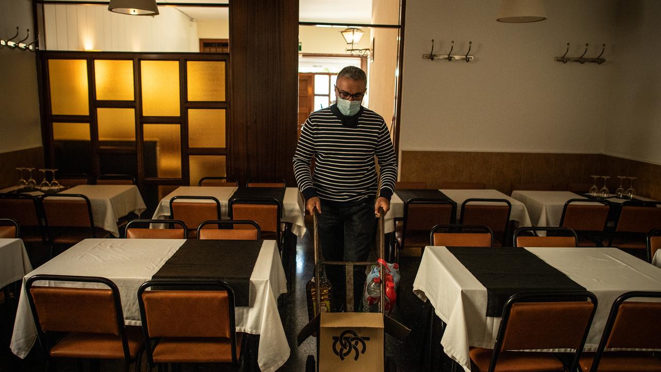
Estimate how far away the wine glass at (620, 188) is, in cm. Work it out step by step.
Endpoints: (622, 175), (619, 198)
True span ≈ 22.3 cm
Apparent span = √((622 − 619)² + (198 − 175)²) = 23 px
Focal length ≈ 490 px
Distance from the camera = focal length × true span / apparent span = 490 × 22.3 / 23 = 475.1 cm
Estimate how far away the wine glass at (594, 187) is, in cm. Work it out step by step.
Endpoints: (596, 175), (592, 196)
True span ≈ 21.4 cm
Apparent span = √((596 − 592)² + (196 − 175)²) = 21 px
Distance from the camera = focal length × true span / apparent span = 490 × 21.4 / 21 = 499.3 cm
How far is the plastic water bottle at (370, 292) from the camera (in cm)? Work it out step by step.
Endpoints: (373, 278), (371, 312)
True span ≈ 18.8 cm
Apparent span = √((373 − 371)² + (312 − 278)²) = 34 px
Distance from the camera = focal length × true span / apparent span = 490 × 18.8 / 34 = 270.9 cm
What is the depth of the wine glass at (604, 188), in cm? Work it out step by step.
Endpoints: (606, 175), (604, 197)
True span ≈ 21.3 cm
Apparent span = √((606 − 604)² + (197 − 175)²) = 22 px
Distance from the camera = focal length × true span / apparent span = 490 × 21.3 / 22 = 474.4 cm
